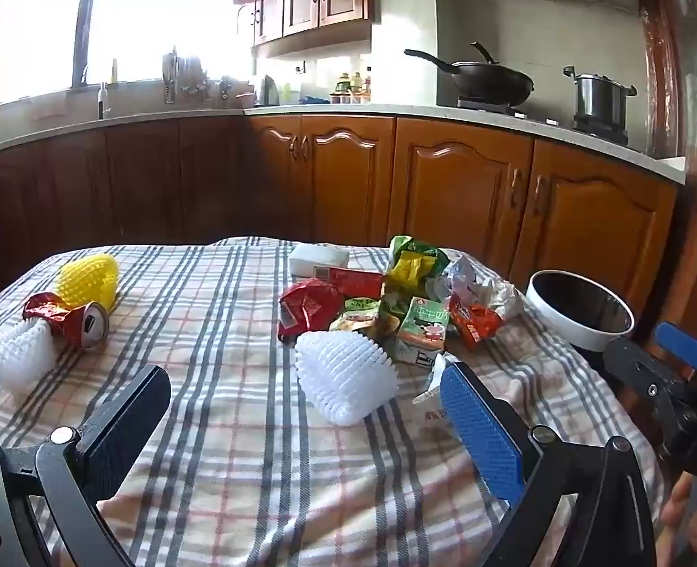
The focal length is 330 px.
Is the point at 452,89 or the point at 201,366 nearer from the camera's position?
the point at 201,366

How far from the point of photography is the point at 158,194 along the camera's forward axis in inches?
50.82

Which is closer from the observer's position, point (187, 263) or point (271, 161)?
point (187, 263)

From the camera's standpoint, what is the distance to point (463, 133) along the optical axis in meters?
0.848

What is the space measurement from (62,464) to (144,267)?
47.9 cm

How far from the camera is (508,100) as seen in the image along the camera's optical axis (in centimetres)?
90.8

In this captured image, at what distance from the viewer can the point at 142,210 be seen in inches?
49.48

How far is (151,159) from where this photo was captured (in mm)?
1203

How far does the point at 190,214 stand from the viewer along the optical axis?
4.754ft

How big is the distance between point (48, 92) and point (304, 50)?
5.264 feet

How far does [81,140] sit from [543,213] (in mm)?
1676

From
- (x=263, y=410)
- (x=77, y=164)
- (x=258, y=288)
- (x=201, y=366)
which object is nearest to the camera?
(x=263, y=410)

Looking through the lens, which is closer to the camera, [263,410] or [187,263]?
[263,410]

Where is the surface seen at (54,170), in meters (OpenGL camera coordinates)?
(-1.173, 0.459, -0.869)

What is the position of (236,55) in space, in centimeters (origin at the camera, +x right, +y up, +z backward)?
(-75.5, 165.5, -185.1)

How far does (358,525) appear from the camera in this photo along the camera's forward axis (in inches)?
6.37

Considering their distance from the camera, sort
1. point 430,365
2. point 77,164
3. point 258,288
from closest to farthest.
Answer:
point 430,365
point 258,288
point 77,164

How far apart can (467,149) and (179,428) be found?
3.119ft

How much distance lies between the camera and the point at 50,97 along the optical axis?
0.965 meters

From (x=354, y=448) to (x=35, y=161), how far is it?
1.484 meters

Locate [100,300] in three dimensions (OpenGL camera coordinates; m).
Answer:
(-0.286, -0.022, -0.302)

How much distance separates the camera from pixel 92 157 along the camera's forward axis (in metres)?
0.985

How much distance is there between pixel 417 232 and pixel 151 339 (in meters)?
0.916
